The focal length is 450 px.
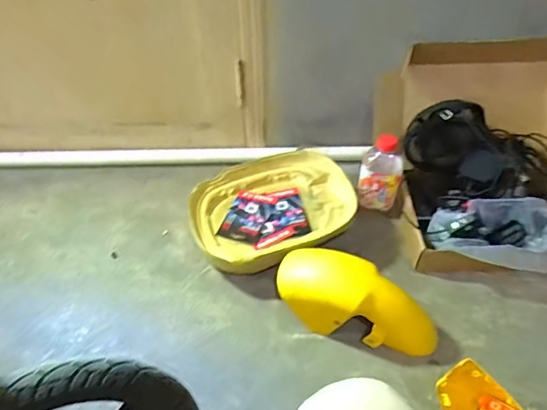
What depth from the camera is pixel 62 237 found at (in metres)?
1.105

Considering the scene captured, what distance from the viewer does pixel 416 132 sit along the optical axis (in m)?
1.092

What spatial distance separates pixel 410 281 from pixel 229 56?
668 millimetres

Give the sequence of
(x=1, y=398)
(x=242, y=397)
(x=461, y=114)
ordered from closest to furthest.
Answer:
1. (x=1, y=398)
2. (x=242, y=397)
3. (x=461, y=114)

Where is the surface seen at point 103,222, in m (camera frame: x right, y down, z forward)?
(-0.429, 0.044, 1.140)

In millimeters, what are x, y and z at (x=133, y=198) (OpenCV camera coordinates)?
(-364, -17, 1173)

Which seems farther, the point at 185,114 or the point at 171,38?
the point at 185,114

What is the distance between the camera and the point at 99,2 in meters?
1.056

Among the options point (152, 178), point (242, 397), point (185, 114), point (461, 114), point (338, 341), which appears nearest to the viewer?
point (242, 397)

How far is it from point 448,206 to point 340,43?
0.472 m

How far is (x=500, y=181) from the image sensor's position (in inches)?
40.32

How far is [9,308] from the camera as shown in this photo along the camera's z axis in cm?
96.1

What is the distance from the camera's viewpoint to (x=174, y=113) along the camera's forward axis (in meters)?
1.446

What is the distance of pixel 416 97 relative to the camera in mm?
1106

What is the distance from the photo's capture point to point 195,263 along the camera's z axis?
104.4 centimetres

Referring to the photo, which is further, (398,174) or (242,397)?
(398,174)

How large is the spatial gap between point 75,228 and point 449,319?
89.7 centimetres

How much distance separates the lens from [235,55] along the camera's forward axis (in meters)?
1.070

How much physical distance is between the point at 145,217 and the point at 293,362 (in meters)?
0.522

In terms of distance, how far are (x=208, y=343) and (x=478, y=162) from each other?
71.5cm

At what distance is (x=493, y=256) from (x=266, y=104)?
2.113 feet

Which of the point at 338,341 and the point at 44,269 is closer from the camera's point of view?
the point at 338,341

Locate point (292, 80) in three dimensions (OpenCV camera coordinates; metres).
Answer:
(0.046, -0.304, 1.111)
